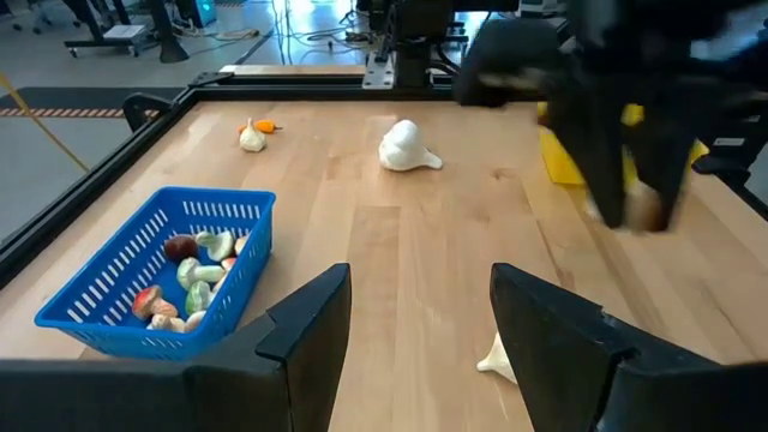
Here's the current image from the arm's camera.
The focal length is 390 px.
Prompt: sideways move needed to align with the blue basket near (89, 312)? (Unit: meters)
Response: 0.224 meters to the left to line up with the blue basket near (89, 312).

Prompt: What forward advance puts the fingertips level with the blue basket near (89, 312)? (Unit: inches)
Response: About 5.5 inches.

